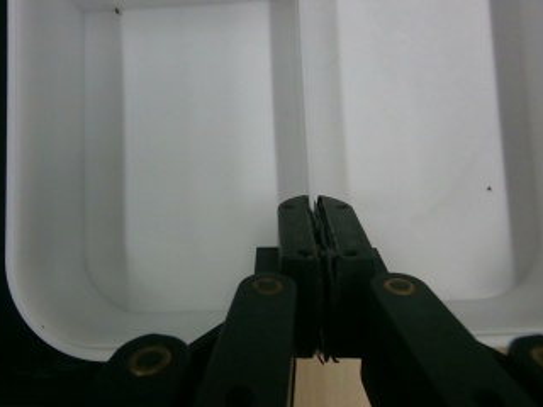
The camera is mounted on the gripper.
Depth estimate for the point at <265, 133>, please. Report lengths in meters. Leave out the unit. 0.169
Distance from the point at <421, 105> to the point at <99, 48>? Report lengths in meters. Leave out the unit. 0.155
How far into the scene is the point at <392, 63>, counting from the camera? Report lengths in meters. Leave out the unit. 0.168
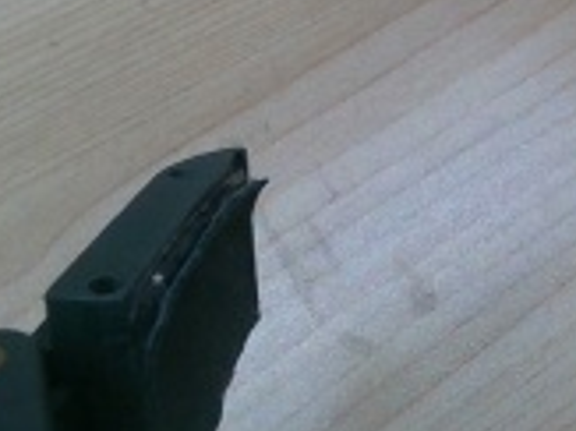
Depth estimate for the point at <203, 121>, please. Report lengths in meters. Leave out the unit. 0.183
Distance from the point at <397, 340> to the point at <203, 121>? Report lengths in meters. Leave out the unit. 0.068
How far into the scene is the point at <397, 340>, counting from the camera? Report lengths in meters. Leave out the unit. 0.161
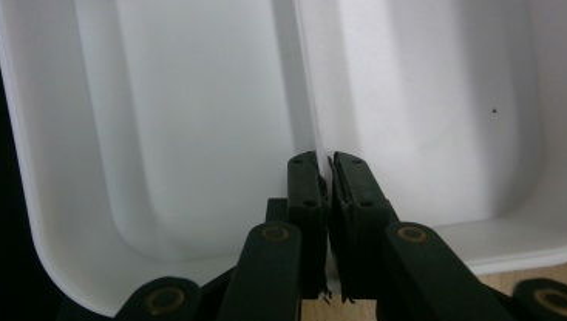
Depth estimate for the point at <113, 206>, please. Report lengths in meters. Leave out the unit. 0.111
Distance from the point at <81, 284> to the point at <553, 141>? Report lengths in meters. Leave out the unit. 0.136
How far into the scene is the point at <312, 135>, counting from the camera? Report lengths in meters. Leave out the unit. 0.103
